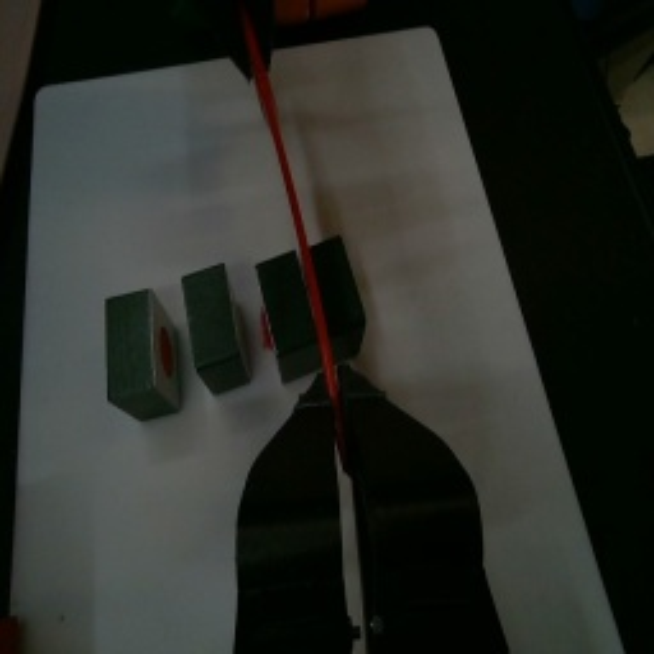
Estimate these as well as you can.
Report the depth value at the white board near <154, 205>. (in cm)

Somewhere near 22.8 centimeters.

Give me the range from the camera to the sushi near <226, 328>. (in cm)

About 17.2 centimeters from the camera.

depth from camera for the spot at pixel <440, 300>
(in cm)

Somewhere near 21.8 centimeters.

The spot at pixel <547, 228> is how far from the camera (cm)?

23.3 centimeters from the camera.

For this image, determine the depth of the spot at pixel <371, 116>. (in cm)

Around 24.8 centimeters.

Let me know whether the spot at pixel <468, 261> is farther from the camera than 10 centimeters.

Yes.

